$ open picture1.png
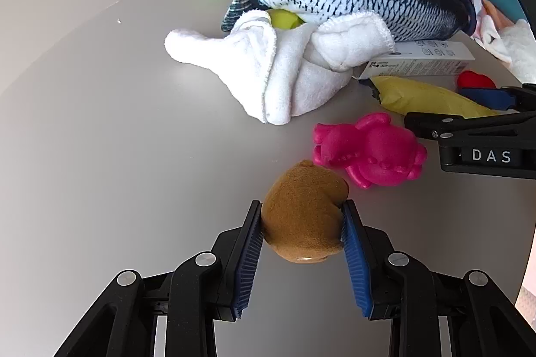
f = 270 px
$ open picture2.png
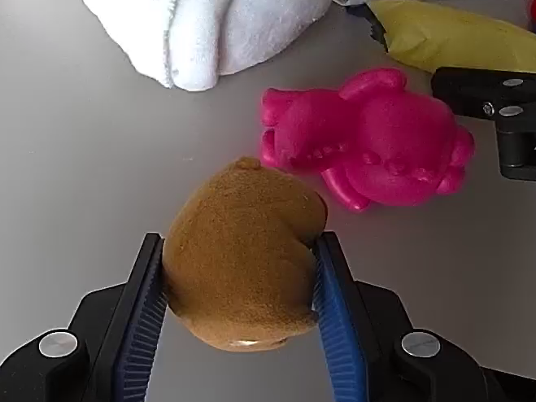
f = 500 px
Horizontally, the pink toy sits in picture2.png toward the right.
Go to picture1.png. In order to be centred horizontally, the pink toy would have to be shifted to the left.
